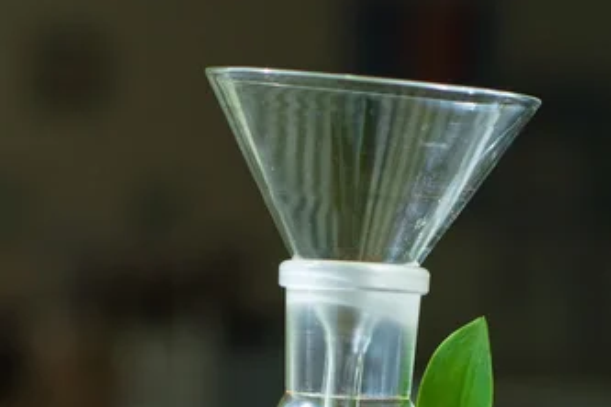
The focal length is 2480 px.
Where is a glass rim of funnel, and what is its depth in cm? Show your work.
Position in the image: (371, 85)
Edge pixels: (206, 70), (540, 99)
Span in pixels = sqrt((540 - 206)^2 + (99 - 70)^2) = 335 px
Physical span: about 7.9 cm
Depth = focal length * physical span / span in pixels = 2480 * 7.9 / 335 = 58.5 cm
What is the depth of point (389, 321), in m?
0.61
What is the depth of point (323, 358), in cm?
61.5
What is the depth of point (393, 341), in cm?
61.7
